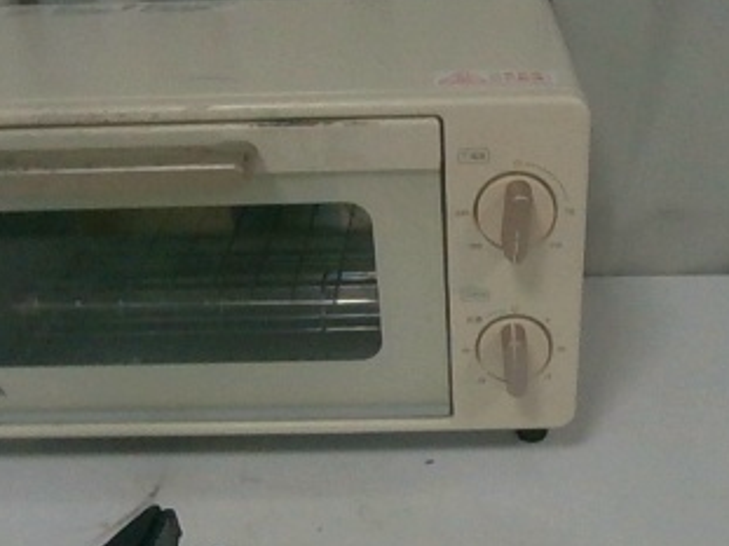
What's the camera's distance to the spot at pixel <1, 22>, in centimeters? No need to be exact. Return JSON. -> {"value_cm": 55}
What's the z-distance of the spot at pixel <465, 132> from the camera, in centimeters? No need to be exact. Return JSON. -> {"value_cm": 40}
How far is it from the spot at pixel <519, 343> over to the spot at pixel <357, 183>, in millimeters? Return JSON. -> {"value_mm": 113}
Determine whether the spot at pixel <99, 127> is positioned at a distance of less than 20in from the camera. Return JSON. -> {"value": true}
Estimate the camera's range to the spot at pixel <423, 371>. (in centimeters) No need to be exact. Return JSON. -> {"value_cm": 47}
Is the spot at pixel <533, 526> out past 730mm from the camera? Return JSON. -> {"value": false}
